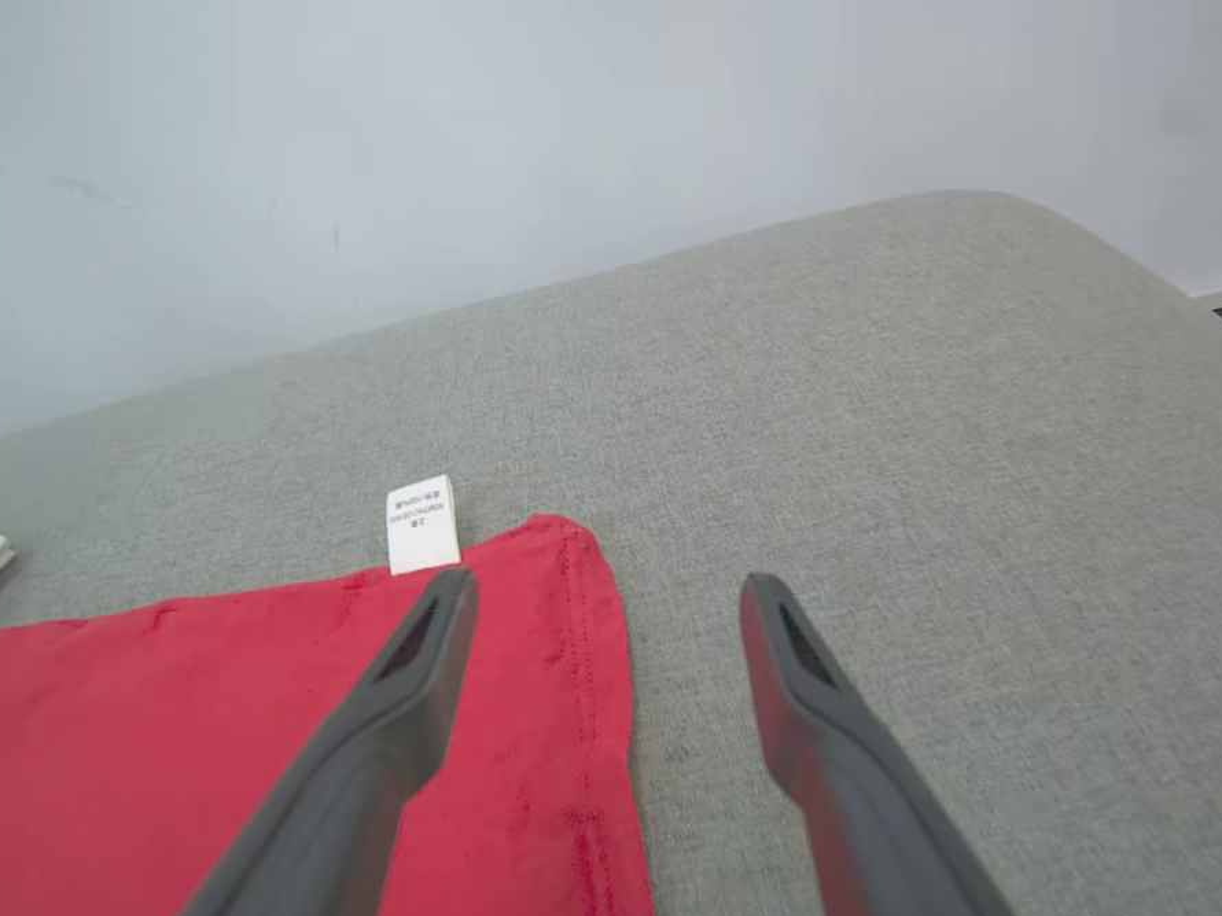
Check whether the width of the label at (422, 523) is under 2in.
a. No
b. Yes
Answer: b.
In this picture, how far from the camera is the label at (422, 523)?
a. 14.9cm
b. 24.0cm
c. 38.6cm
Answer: b.
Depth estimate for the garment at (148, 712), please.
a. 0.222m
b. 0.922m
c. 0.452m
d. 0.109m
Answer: a.
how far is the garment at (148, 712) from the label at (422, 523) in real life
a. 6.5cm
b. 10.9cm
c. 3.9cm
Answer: b.
